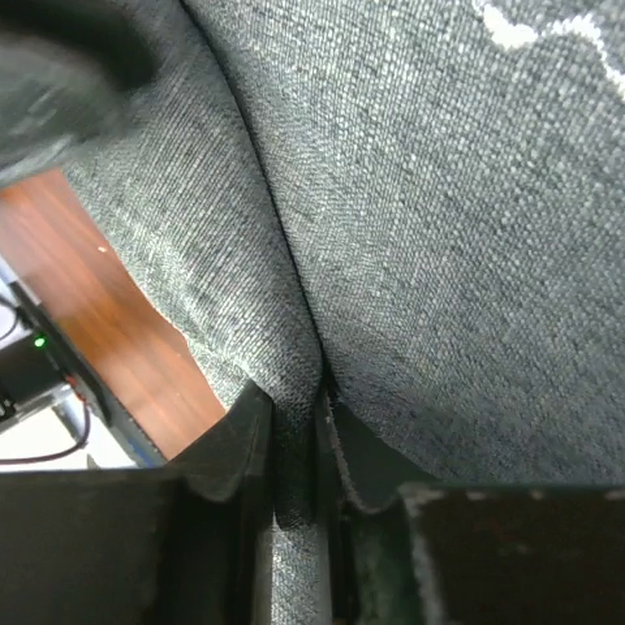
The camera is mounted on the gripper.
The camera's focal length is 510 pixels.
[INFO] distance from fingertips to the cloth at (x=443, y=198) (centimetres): 7.9
